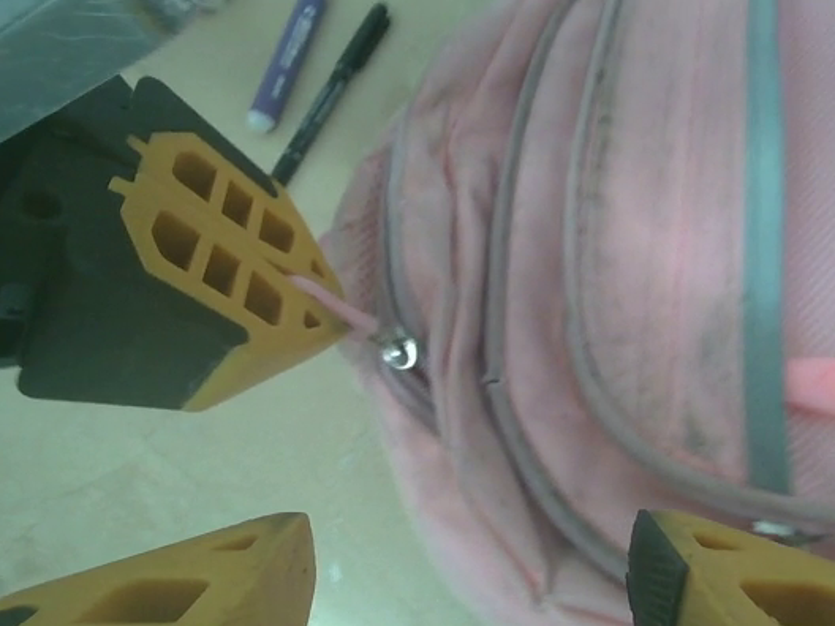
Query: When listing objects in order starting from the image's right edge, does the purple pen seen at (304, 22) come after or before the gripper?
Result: after
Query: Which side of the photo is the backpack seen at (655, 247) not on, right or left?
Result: left
